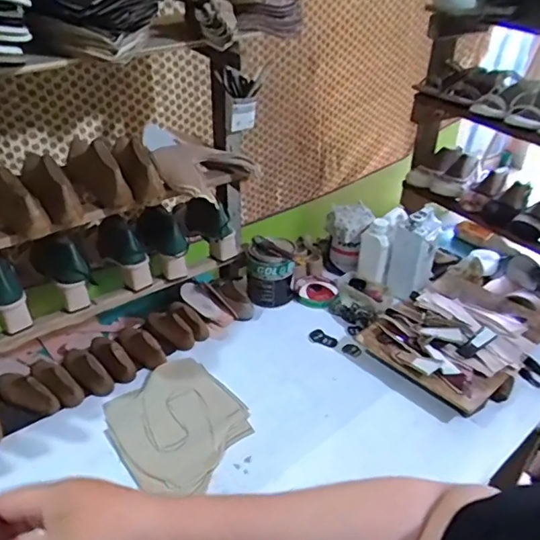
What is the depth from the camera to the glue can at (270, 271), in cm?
119.5
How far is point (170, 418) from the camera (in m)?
0.919
